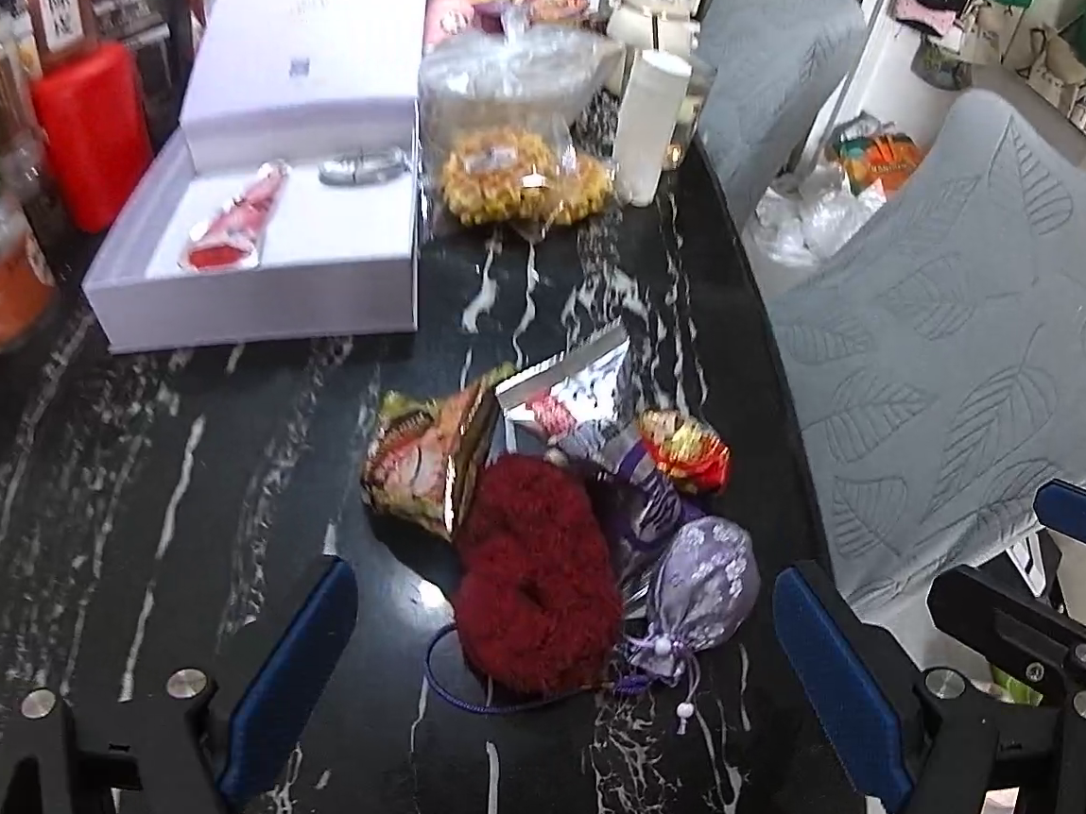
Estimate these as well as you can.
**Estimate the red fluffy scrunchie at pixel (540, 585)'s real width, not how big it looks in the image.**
64 millimetres

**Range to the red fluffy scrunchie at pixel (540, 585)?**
Its depth is about 218 millimetres.

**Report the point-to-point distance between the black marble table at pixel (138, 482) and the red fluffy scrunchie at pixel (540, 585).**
It comes to 233 millimetres.

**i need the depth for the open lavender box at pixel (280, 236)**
About 389 millimetres.

